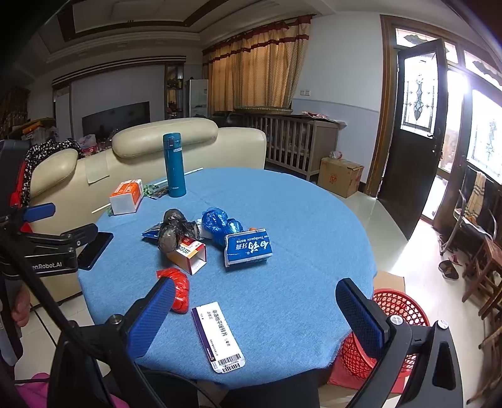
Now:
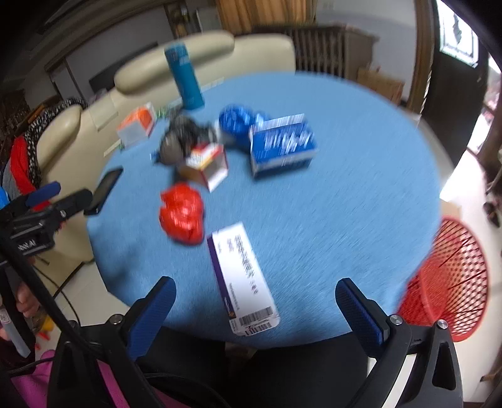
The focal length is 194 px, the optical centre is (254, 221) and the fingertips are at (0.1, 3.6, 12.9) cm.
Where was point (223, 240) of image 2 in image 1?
[204, 311]
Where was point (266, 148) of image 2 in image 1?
[237, 249]
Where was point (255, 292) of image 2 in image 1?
[228, 344]
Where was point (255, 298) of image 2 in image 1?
[228, 349]
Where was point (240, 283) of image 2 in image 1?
[218, 339]
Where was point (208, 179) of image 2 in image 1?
[191, 266]
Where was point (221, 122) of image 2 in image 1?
[204, 220]
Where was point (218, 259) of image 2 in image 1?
[201, 323]
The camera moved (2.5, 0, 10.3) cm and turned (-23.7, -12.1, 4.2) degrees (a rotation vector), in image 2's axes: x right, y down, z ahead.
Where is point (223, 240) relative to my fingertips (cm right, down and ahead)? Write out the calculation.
Same point in image 1: (204, 311)
Lens distortion: too large to triangulate
Depth by eye: about 19.6 cm
Right of the camera = (x - centre x) * depth / focal length = (223 - 254) * 19.6 / 194 = -3.1 cm
Down from the camera = (y - centre y) * depth / focal length = (240 - 221) * 19.6 / 194 = 1.9 cm
From the fingertips = (right, down, depth) - fingertips = (-3.1, 1.9, 19.6) - (0.1, 3.6, 12.9) = (-3.2, -1.7, 6.7) cm
Would closing now pinch that exact spot? no
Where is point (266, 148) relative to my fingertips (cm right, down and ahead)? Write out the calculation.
Same point in image 1: (237, 249)
Lens distortion: too large to triangulate
Depth by eye: about 22.5 cm
Right of the camera: about 1.5 cm
Down from the camera: about -9.0 cm
From the fingertips = (right, down, depth) - fingertips = (1.5, -9.0, 22.5) - (0.1, 3.6, 12.9) = (1.4, -12.6, 9.6) cm
Would closing now pinch that exact spot? no
